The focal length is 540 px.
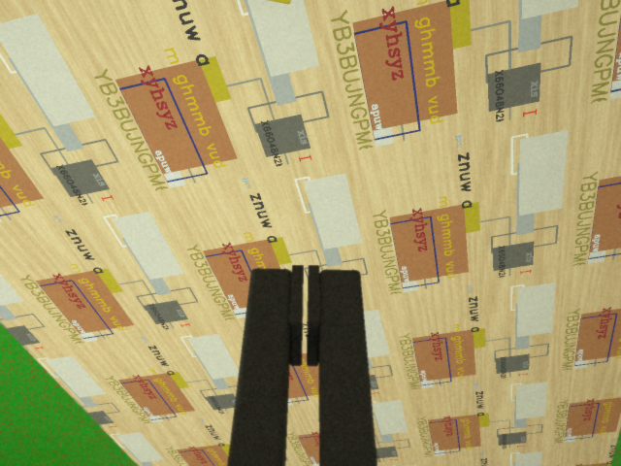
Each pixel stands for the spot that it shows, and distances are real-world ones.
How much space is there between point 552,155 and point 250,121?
0.232 meters

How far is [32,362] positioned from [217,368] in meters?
1.286

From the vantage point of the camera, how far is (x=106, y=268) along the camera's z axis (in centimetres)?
50.0

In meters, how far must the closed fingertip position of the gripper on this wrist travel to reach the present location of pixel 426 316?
0.445

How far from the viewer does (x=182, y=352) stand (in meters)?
0.584

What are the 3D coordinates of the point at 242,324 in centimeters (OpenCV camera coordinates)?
(-7.0, 9.4, 55.2)

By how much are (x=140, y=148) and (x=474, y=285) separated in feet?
1.061

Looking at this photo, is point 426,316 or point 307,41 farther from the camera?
point 426,316

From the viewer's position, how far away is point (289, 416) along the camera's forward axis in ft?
2.196

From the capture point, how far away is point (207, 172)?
428 mm

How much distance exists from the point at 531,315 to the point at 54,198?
454mm

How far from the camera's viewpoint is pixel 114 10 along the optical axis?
34.6cm

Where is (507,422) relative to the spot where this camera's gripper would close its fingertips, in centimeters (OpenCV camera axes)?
(24.7, 22.5, 55.8)

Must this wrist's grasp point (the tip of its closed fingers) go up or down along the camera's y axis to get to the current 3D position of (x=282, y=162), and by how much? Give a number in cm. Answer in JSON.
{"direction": "up", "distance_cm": 6.6}

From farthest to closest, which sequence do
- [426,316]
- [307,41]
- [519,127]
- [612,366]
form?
[612,366] → [426,316] → [519,127] → [307,41]

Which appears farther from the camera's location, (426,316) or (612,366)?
(612,366)

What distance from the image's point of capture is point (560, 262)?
491 mm

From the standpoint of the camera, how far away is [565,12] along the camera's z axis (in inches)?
13.57

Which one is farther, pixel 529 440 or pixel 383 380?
pixel 529 440

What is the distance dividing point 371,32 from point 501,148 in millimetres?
137

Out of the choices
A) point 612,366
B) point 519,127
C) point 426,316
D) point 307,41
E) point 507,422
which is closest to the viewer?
point 307,41

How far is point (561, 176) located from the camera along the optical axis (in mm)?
428

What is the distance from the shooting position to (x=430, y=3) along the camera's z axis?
342mm

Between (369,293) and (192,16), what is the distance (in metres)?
0.294

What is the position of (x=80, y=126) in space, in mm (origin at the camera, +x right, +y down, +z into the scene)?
(-171, -79, 402)

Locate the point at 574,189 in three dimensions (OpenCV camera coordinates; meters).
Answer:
(0.213, -0.035, 0.437)
